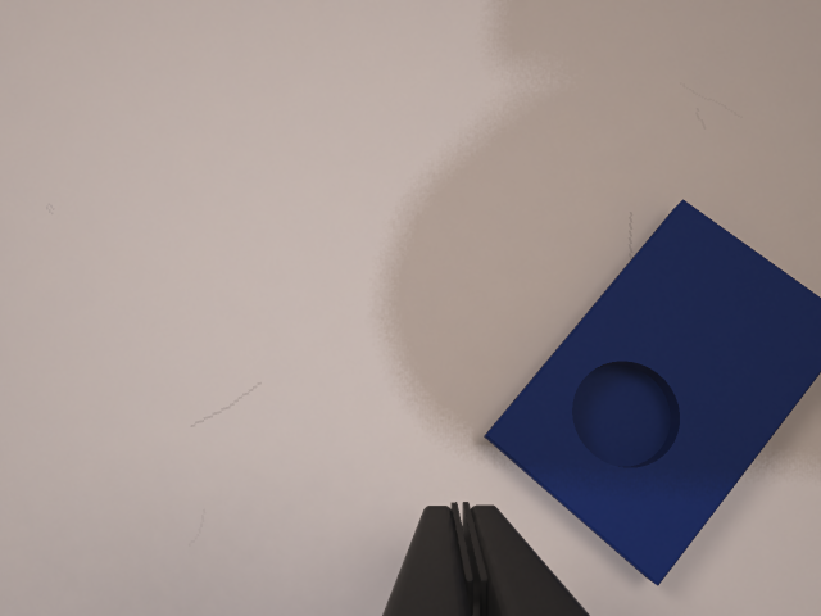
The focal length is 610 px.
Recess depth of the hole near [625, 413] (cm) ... 0.6
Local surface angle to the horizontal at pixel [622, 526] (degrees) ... 0
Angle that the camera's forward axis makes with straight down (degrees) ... 13
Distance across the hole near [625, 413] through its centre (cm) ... 2.3
